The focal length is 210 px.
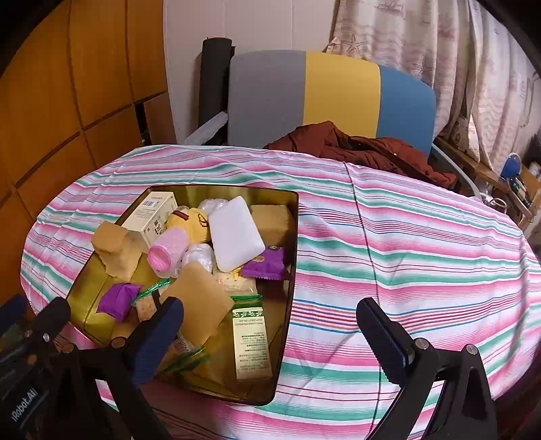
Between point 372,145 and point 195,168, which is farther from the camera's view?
point 372,145

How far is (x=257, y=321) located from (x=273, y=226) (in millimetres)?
128

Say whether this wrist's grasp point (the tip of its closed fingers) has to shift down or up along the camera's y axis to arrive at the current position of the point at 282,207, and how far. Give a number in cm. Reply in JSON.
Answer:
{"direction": "up", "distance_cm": 7.9}

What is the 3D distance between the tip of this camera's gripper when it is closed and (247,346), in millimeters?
71

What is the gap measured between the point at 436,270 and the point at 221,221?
342mm

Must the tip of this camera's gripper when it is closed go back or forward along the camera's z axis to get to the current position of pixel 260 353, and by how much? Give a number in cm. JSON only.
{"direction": "forward", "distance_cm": 3.0}

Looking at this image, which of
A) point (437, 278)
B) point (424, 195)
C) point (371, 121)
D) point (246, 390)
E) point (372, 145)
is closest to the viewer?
point (246, 390)

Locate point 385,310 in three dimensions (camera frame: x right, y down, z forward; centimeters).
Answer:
(14.6, 9.2, 22.1)

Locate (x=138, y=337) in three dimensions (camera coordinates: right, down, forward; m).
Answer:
(-0.054, 0.041, 0.066)

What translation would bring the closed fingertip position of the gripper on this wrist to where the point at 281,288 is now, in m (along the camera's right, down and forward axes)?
(0.013, 0.024, 0.111)

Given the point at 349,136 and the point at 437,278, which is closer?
the point at 437,278

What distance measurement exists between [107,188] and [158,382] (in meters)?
0.515

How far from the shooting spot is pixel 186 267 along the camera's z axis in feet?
0.627

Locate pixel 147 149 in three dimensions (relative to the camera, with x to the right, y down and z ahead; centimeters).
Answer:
(-40.5, -29.1, 55.9)

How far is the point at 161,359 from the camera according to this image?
7.2 cm

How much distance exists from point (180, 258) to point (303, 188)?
0.257 meters

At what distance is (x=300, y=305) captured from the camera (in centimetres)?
23.0

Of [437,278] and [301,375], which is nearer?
[301,375]

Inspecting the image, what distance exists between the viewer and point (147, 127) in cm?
90.3

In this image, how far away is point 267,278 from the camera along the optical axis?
22.7 cm

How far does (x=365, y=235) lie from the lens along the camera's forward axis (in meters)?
0.307

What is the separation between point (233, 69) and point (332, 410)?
3.976ft

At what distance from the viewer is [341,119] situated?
842 mm

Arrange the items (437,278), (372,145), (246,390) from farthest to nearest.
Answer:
(372,145) → (437,278) → (246,390)

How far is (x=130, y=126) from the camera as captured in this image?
781 millimetres

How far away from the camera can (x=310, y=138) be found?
0.584m

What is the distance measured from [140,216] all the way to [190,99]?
1241 mm
